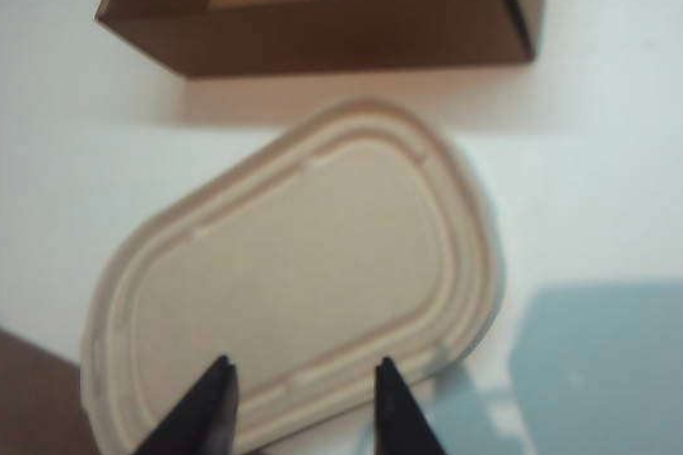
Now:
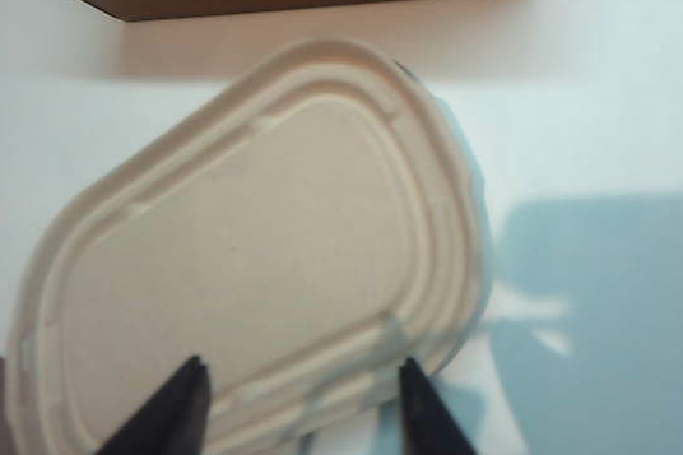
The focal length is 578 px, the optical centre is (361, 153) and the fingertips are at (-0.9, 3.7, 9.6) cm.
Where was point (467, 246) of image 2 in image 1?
[485, 261]
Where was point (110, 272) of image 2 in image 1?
[174, 284]
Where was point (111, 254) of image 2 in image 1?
[175, 269]
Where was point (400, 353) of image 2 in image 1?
[429, 345]
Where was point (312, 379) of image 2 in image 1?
[357, 366]
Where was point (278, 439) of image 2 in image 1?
[325, 415]
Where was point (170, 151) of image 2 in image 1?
[230, 184]
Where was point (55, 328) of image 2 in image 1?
[123, 331]
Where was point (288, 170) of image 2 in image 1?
[333, 200]
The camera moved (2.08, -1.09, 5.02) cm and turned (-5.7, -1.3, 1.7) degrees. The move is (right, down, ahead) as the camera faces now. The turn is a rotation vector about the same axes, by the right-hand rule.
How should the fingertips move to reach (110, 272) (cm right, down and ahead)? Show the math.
In image 1: (174, 284)
Lens distortion: small
With the camera's turn undone = (174, 284) rotated by (5.7, 1.3, -1.7) degrees = (195, 229)
Shift in x = 195 − 110 = 85 px
Pixels from centre = 195 − 361 = -166 px
Depth = (focal length × move right − pixels from centre × move ahead) / shift = (578 × 2.08 − (-166) × 5.02) / 85 = (1202.24 − (-833.32)) / 85 = 2035.56 / 85 = 23.9 cm
Right of the camera = (x − centre x) × depth / focal length = (110 − 361) × 23.9 / 578 = -10.4 cm
Down from the camera = (y − centre y) × depth / focal length = (272 − 153) × 23.9 / 578 = 4.9 cm
Offset = (right, down, depth) − fingertips = (-10.4, 4.9, 23.9) − (-0.9, 3.7, 9.6) = (-9.5, 1.2, 14.3) cm
Between the fingers? no
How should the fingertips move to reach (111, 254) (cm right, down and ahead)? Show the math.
In image 1: (175, 269)
Lens distortion: small
With the camera's turn undone = (175, 269) rotated by (5.7, 1.3, -1.7) degrees = (195, 215)
Shift in x = 195 − 111 = 84 px
Pixels from centre = 195 − 361 = -166 px
Depth = (focal length × move right − pixels from centre × move ahead) / shift = (578 × 2.08 − (-166) × 5.02) / 84 = (1202.24 − (-833.32)) / 84 = 2035.56 / 84 = 24.2 cm
Right of the camera = (x − centre x) × depth / focal length = (111 − 361) × 24.2 / 578 = -10.5 cm
Down from the camera = (y − centre y) × depth / focal length = (254 − 153) × 24.2 / 578 = 4.2 cm
Offset = (right, down, depth) − fingertips = (-10.5, 4.2, 24.2) − (-0.9, 3.7, 9.6) = (-9.6, 0.5, 14.6) cm
Between the fingers? no
